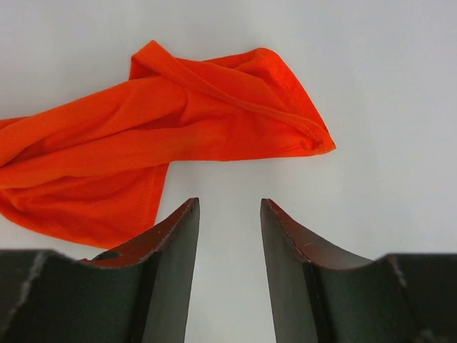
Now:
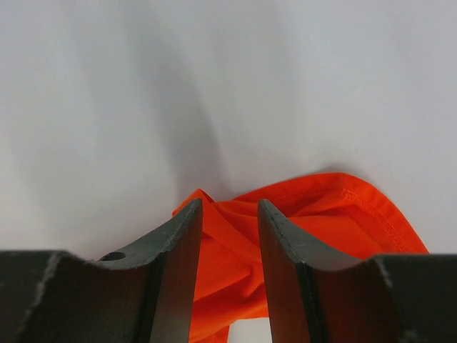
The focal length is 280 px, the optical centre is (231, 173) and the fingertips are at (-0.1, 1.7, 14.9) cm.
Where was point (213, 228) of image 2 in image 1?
[161, 66]
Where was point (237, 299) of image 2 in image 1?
[173, 124]
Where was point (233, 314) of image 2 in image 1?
[170, 137]
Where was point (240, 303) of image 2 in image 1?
[175, 127]
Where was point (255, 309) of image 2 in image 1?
[187, 137]
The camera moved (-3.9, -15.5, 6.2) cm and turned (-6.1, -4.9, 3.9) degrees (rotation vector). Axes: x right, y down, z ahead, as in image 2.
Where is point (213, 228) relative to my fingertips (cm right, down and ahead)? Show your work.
In image 1: (161, 66)
Lens distortion: small
Corrected for the turn = (161, 66) rotated by (6.1, 4.9, -3.9) degrees = (175, 37)
Disparity in y = 37 − 228 = -191 px
Pixels from centre = 37 − 173 = -136 px
Depth = (focal length × move down − pixels from centre × move ahead) / disparity = (280 × (-15.5) − (-136) × 6.2) / (-191) = (-4340 − (-843.2)) / (-191) = -3496.8 / (-191) = 18.3 cm
Right of the camera = (x − centre x) × depth / focal length = (213 − 231) × 18.3 / 280 = -1.2 cm
Down from the camera = (y − centre y) × depth / focal length = (228 − 173) × 18.3 / 280 = 3.6 cm
From the fingertips = (right, down, depth) − fingertips = (-1.2, 3.6, 18.3) − (-0.1, 1.7, 14.9) = (-1.1, 1.9, 3.4) cm
Is that point where the fingertips would close? no
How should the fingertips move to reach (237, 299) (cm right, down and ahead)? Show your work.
In image 1: (173, 124)
Lens distortion: small
Corrected for the turn = (173, 124) rotated by (6.1, 4.9, -3.9) degrees = (192, 97)
Disparity in y = 97 − 299 = -202 px
Pixels from centre = 97 − 173 = -76 px
Depth = (focal length × move down − pixels from centre × move ahead) / disparity = (280 × (-15.5) − (-76) × 6.2) / (-202) = (-4340 − (-471.2)) / (-202) = -3868.8 / (-202) = 19.2 cm
Right of the camera = (x − centre x) × depth / focal length = (237 − 231) × 19.2 / 280 = 0.4 cm
Down from the camera = (y − centre y) × depth / focal length = (299 − 173) × 19.2 / 280 = 8.6 cm
From the fingertips = (right, down, depth) − fingertips = (0.4, 8.6, 19.2) − (-0.1, 1.7, 14.9) = (0.5, 6.9, 4.3) cm
Is that point where the fingertips would close? no
